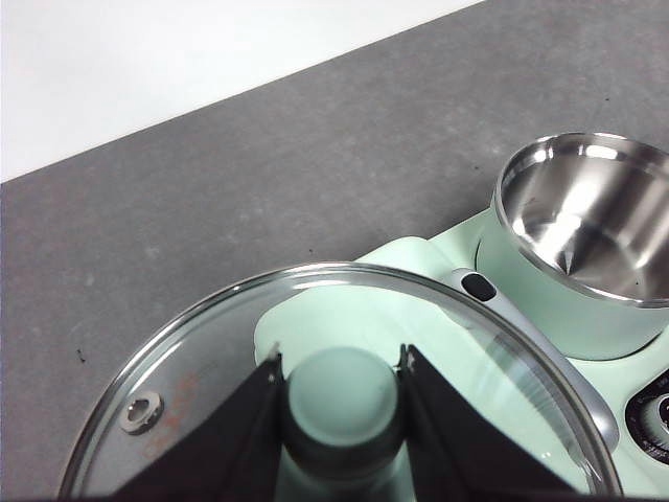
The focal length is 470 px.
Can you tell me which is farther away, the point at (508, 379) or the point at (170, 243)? The point at (170, 243).
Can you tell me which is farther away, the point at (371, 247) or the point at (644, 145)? The point at (371, 247).
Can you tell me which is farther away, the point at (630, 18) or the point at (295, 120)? The point at (630, 18).
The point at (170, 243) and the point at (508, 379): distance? 416 mm.
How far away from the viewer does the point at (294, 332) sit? 182 mm.
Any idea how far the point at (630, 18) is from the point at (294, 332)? 827 mm.
